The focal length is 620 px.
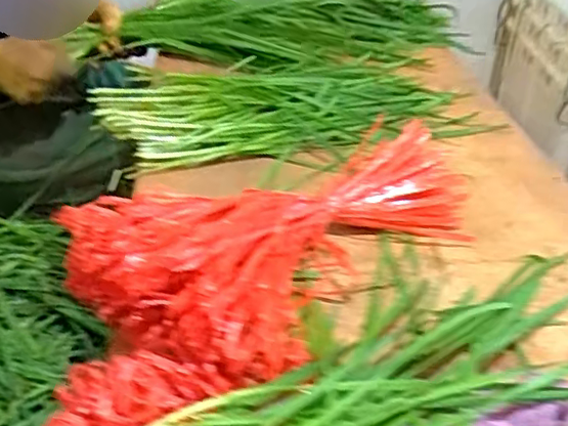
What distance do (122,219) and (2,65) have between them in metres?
0.481

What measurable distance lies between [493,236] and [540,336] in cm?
12.5

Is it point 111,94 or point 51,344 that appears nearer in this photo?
point 111,94

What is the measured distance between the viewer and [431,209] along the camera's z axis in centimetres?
55.8

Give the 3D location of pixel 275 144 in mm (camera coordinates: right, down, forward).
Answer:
(-9, -73, 662)

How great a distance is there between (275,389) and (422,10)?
826 mm

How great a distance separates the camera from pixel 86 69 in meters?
0.832

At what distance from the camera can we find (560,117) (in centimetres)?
170.3

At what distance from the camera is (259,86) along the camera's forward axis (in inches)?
27.55

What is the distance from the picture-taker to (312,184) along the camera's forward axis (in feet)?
1.961

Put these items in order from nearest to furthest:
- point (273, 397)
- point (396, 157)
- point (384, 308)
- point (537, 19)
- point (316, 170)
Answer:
point (273, 397)
point (384, 308)
point (396, 157)
point (316, 170)
point (537, 19)

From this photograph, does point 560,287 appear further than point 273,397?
Yes

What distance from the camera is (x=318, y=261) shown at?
0.513 metres

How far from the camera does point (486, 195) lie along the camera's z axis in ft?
2.073

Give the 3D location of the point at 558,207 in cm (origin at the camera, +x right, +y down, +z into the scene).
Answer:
(28.2, -0.6, 62.9)

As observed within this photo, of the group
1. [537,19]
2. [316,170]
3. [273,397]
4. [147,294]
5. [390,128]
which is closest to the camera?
[273,397]

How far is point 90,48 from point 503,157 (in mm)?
565

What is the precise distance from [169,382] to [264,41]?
0.594 meters

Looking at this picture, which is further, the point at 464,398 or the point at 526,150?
the point at 526,150

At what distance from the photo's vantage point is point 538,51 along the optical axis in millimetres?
1813

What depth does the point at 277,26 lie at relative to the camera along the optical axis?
877mm

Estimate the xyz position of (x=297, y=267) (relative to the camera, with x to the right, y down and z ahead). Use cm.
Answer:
(1.1, 4.5, 50.4)

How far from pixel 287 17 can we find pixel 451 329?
2.035 feet
